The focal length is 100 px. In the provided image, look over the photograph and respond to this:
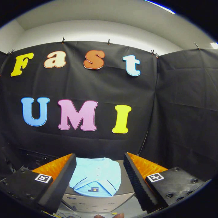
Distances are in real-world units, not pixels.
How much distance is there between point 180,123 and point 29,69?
1.575 meters

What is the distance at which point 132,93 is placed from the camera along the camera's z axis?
918mm

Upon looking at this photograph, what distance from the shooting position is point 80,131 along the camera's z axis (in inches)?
32.83

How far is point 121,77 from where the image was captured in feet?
2.901

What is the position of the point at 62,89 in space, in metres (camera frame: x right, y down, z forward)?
(-0.405, -0.204, 0.778)

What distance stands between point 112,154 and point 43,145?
28.06 inches

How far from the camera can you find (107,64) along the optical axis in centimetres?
84.3

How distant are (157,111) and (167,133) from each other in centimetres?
28.2

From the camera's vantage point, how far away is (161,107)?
89.2 centimetres

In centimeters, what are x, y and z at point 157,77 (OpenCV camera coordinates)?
(55.9, -40.6, 95.7)

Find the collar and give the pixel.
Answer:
(111, 188)

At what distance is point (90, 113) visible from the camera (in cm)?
84.2

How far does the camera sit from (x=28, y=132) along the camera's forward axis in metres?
0.712

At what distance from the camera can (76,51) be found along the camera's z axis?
76.9cm

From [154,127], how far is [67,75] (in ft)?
3.355
